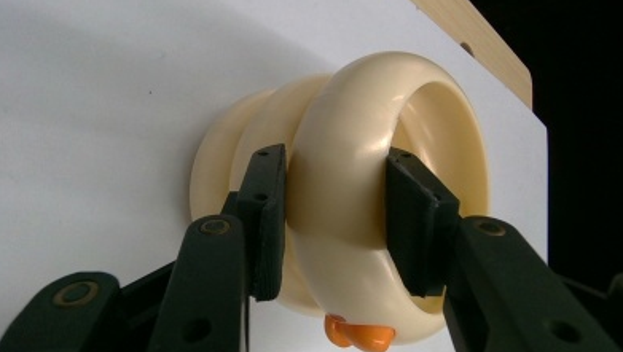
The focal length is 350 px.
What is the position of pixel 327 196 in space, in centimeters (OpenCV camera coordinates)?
(0.4, 0.5, 8.5)

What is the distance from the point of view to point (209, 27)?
17.1 cm

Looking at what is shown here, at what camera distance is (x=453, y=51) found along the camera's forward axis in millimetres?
343

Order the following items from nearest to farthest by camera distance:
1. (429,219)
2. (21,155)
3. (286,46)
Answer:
(429,219)
(21,155)
(286,46)

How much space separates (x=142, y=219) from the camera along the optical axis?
0.481ft

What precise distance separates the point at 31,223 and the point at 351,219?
0.12 m

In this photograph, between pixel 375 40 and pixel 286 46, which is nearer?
pixel 286 46

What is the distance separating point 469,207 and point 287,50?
0.433 feet

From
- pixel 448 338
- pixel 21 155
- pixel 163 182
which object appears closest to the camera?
pixel 21 155

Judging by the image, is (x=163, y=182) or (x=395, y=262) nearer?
(x=395, y=262)

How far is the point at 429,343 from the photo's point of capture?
28.6 centimetres

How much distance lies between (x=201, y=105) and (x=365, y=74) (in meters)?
0.10

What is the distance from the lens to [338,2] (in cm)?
23.6

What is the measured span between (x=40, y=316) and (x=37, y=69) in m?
0.11

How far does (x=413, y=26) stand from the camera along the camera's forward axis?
0.30 metres

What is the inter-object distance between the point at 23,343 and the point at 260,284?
0.04 metres

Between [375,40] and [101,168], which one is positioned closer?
[101,168]

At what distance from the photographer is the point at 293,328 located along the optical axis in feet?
0.64

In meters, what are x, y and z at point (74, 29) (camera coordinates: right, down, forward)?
(-0.093, -0.058, 0.133)

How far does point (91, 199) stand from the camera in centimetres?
13.4

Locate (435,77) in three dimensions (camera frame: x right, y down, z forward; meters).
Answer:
(0.041, -0.032, 0.113)

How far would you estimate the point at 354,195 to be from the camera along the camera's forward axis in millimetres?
85

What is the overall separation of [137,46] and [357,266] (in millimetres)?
133
